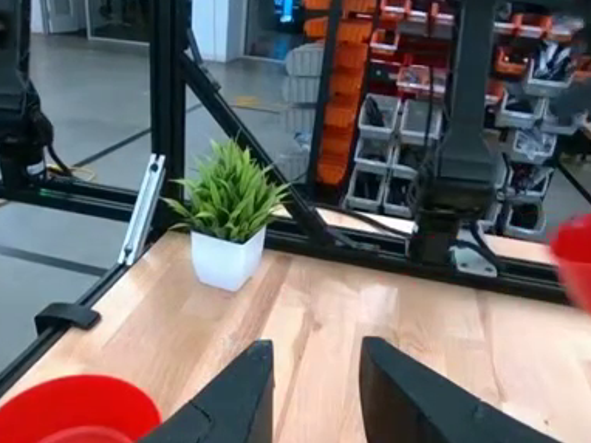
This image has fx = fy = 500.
Prompt: From the wrist camera, does the plant at x=235, y=199 show up left or right of the gripper?
Options: left | right
Response: left

Prompt: Robot, how far forward along the tool axis is the plant at x=235, y=199 from your fingertips?
Options: 1164 mm | 825 mm | 585 mm | 415 mm
Response: 415 mm

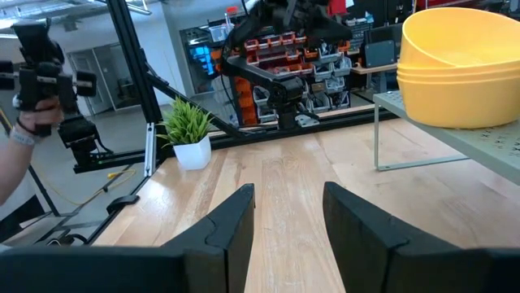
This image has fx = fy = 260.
Prompt: From the wrist camera, does the top bowl at x=456, y=37 show up left or right of the gripper?
Options: left | right
Response: right

Prompt: Robot, how far forward along the tool axis is the top bowl at x=456, y=37 from your fingertips?
Options: 90 mm | 135 mm | 205 mm
Response: 205 mm

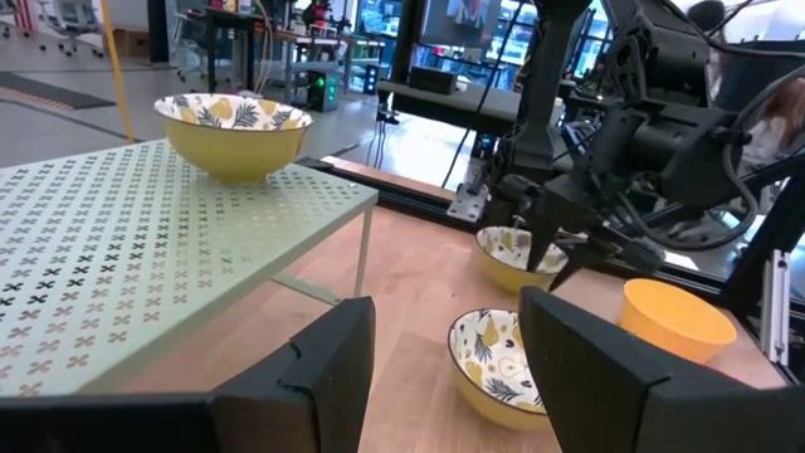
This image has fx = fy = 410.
Prompt: From the wrist camera, does the whitish leaf-patterned mini bowl at x=484, y=340 show up left or right of the gripper?
Options: right | left
Response: right

Prompt: Robot, how far forward along the tool axis is the whitish leaf-patterned mini bowl at x=484, y=340 from your fingertips?
Options: 227 mm | 118 mm
Response: 227 mm

